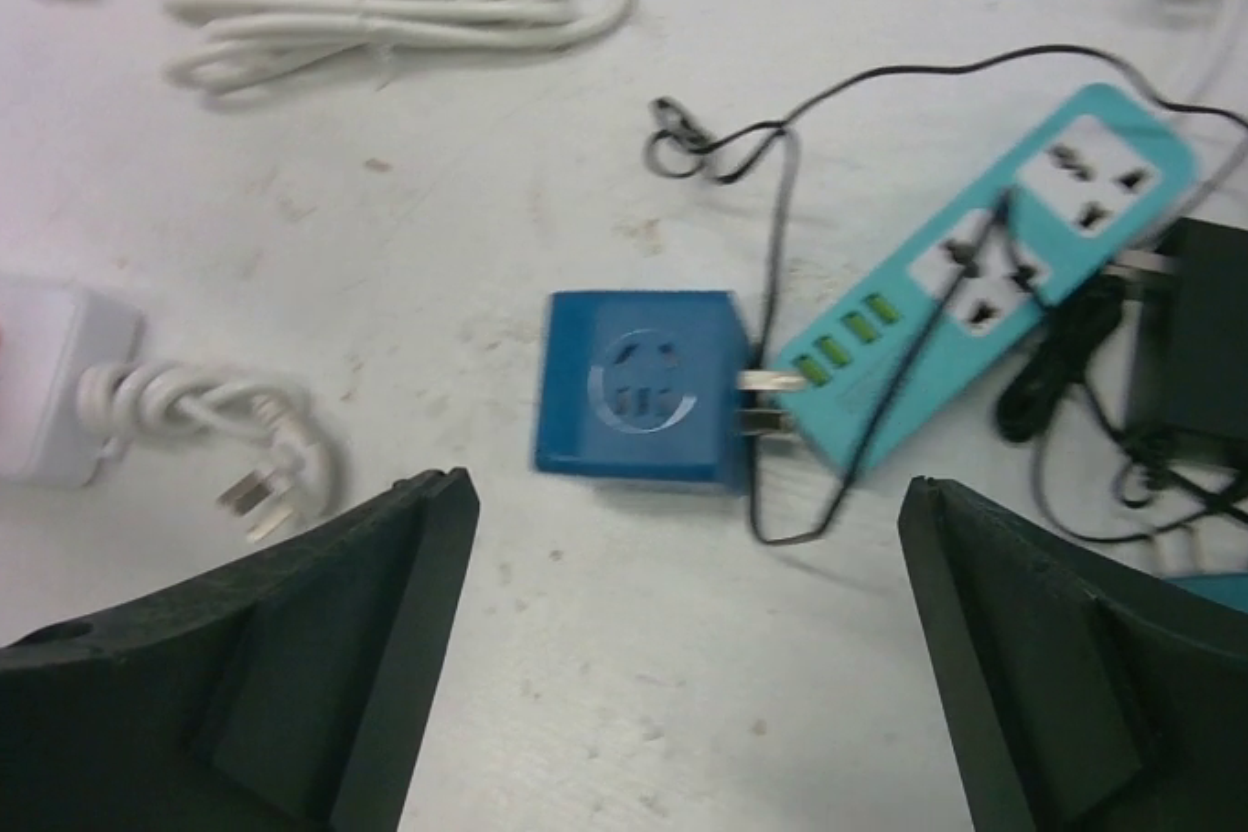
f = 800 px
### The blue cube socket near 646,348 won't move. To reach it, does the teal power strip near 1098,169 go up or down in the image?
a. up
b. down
b

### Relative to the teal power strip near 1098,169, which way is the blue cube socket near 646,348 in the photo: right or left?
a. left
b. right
a

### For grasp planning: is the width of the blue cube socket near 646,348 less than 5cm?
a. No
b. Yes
a

